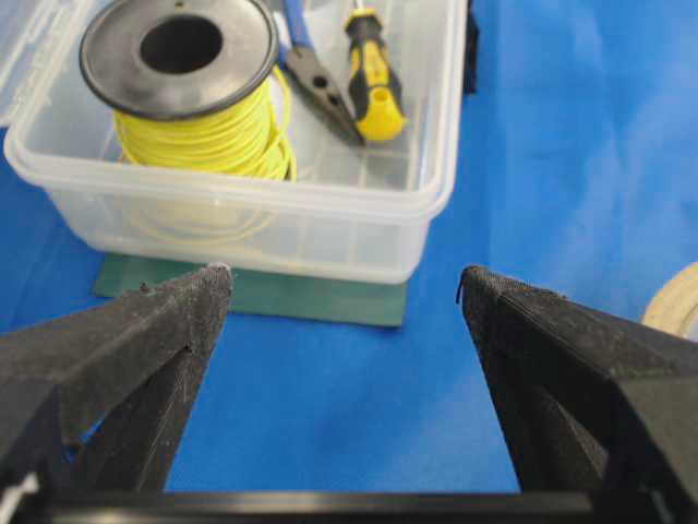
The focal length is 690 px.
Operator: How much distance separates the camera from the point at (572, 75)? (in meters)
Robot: 0.403 meters or so.
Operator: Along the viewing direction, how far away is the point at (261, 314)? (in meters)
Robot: About 0.322 meters.
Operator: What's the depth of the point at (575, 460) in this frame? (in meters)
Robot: That's 0.124 meters.
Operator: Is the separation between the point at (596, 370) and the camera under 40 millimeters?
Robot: no
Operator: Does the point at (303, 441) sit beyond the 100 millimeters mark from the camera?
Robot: yes
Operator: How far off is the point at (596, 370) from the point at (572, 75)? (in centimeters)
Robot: 34.6 centimeters
